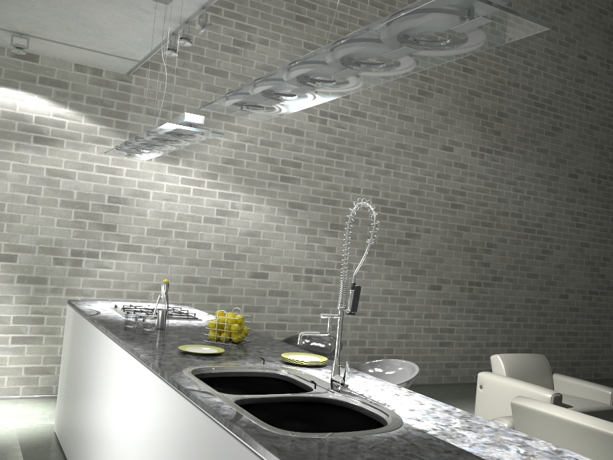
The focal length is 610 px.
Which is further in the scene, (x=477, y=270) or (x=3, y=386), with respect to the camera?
(x=477, y=270)

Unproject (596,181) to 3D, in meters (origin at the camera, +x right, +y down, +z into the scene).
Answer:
(4.32, -0.73, 9.12)

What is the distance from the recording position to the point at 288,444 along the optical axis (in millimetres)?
1629

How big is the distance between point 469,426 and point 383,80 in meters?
1.14

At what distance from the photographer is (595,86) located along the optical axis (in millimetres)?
9077

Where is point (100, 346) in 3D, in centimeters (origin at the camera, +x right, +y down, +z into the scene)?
(-115, 65, 340)

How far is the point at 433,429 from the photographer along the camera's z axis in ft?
6.28

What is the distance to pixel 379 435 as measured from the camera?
1792 millimetres

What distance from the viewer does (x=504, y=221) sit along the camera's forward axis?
818cm

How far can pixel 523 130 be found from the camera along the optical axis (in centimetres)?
833

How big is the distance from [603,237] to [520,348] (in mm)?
2317

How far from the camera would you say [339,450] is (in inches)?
63.7

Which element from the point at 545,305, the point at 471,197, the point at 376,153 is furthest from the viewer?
the point at 545,305

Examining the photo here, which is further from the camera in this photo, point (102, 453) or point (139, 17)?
point (139, 17)

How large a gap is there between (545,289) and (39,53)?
6.99m

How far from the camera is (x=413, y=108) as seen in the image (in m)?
7.39

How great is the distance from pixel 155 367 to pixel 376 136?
5.14 metres

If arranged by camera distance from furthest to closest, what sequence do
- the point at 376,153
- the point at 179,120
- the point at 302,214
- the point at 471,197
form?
the point at 471,197 → the point at 376,153 → the point at 302,214 → the point at 179,120

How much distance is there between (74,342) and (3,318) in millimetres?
1519

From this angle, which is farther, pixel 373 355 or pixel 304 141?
pixel 373 355

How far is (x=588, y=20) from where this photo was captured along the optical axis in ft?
29.5

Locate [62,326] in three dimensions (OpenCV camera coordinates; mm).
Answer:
(-2190, 862, 5452)

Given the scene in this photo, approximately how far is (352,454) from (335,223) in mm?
5310
